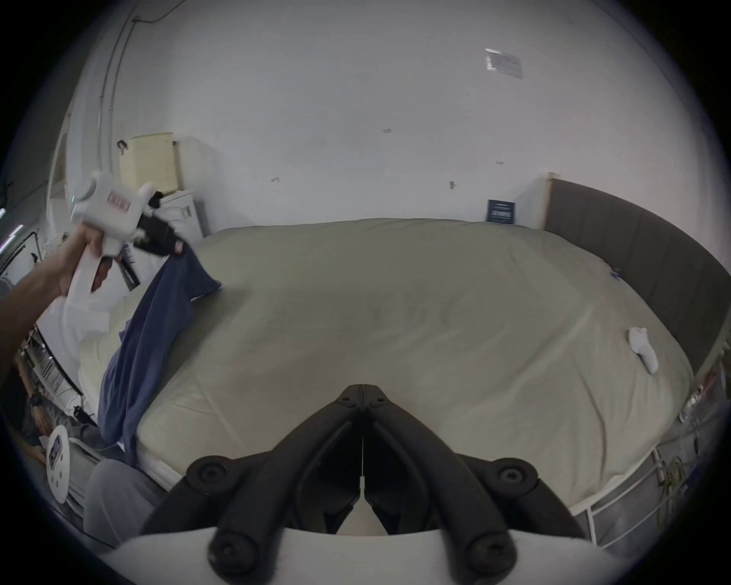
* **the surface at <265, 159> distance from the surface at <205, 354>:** 45 in
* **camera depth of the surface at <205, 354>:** 13 in
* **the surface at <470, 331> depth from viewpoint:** 14 in
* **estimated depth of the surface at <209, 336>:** 15 in
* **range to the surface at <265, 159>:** 40 in
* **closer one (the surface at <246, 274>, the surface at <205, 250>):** the surface at <246, 274>
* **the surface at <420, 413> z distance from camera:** 9 in
